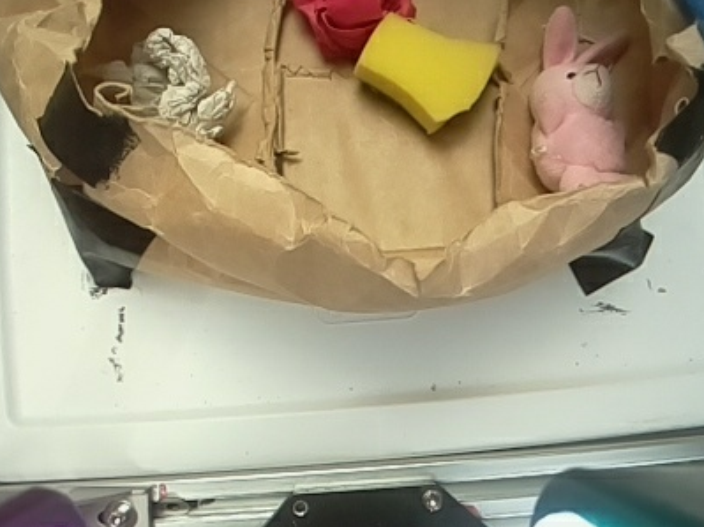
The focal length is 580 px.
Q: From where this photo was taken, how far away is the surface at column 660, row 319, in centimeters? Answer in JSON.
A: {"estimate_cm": 29.0}
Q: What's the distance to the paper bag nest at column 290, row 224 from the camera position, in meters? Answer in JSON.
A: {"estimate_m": 0.162}
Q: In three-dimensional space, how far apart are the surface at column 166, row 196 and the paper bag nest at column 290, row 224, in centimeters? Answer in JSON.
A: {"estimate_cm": 3.8}
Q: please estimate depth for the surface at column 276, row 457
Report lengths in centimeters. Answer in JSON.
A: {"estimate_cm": 26.8}
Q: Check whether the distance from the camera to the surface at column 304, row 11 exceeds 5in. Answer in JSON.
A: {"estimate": true}
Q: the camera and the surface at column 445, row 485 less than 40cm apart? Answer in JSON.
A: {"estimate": true}
